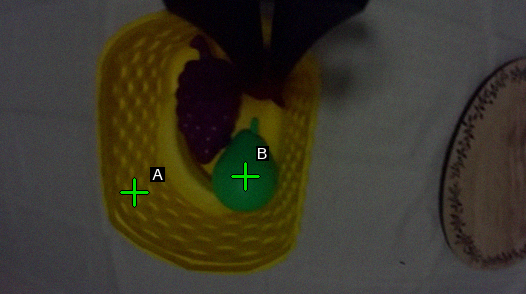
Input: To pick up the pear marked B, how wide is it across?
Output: For the pear marked B, the width is 62 mm.
